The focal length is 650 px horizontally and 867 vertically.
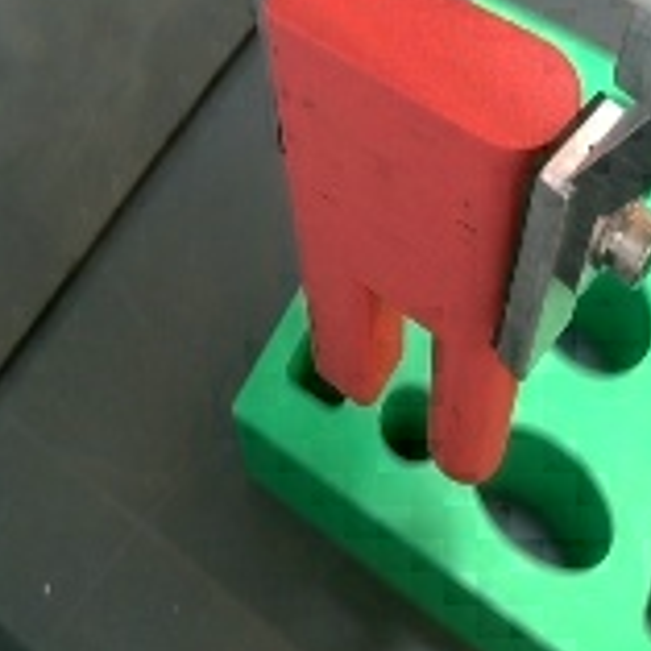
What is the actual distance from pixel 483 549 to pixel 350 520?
0.05 metres

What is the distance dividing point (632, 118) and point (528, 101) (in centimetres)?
1.9

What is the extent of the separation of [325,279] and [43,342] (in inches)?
8.13

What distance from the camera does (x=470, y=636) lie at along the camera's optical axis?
254 millimetres

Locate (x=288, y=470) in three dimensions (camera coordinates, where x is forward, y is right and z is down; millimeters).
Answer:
(261, -15, 44)

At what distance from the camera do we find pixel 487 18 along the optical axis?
12.2cm

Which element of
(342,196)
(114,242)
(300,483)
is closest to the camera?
(342,196)

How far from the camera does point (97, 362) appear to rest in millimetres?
322

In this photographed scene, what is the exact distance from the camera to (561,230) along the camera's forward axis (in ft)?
0.35

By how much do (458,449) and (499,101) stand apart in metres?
0.09

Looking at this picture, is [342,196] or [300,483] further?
[300,483]

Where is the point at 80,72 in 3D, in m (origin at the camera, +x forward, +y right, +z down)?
(0.339, -0.124, -0.097)

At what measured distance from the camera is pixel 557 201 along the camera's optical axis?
105 mm

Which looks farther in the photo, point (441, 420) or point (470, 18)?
point (441, 420)

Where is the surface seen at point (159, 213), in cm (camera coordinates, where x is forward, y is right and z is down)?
(36.0, -8.9, -4.5)

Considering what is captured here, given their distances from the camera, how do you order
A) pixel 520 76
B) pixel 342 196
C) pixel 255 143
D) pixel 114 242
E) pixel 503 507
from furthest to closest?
pixel 255 143 → pixel 114 242 → pixel 503 507 → pixel 342 196 → pixel 520 76

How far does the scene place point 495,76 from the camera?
0.12 m

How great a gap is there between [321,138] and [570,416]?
159 millimetres

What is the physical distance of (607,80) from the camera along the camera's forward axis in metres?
0.33

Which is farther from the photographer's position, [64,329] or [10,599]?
[64,329]

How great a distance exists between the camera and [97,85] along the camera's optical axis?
0.34 metres

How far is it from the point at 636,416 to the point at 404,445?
0.323ft

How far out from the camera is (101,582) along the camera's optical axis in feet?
0.91
